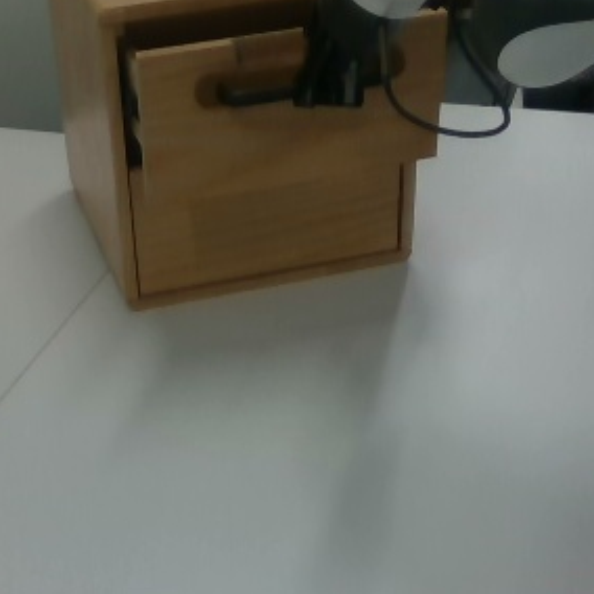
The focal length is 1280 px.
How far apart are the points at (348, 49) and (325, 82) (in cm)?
7.9
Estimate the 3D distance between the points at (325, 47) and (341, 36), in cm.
4.1
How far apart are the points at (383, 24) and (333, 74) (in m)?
0.098
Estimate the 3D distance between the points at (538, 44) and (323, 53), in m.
0.249
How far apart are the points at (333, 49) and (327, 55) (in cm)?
0.9
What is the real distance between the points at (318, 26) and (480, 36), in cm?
22.7
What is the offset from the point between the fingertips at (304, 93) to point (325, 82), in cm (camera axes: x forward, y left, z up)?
-5.2, -1.4, -0.5
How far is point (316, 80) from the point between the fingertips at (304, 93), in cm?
6.0
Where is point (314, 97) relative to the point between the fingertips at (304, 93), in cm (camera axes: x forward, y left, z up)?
-6.0, -0.3, -2.0
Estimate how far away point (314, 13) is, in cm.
114.5
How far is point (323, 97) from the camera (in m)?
1.123
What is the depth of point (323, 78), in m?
1.152
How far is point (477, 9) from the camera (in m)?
0.928
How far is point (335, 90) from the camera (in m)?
1.097
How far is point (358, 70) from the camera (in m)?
1.094
